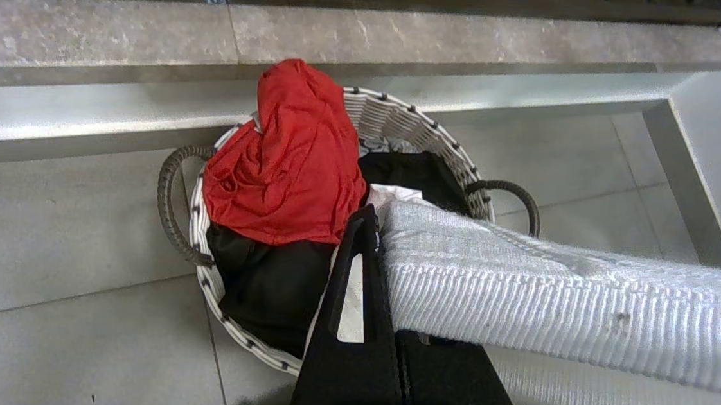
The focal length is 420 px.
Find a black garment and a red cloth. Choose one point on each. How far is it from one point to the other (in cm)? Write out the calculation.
Black garment: pixel (275, 275), depth ≈ 45.4 cm
Red cloth: pixel (284, 185), depth ≈ 45.9 cm
Offset in the image plane ≈ 9.8 cm
Depth offset = 45.9 - 45.4 = 0.5 cm
Straight-line distance = sqrt(offset in the image plane^2 + depth offset^2) = sqrt(9.8^2 + 0.5^2) = 9.8 cm
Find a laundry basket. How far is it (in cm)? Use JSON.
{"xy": [384, 117], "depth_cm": 58.7}
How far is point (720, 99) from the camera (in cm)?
109.8
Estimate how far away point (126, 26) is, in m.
0.52
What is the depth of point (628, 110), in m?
1.20
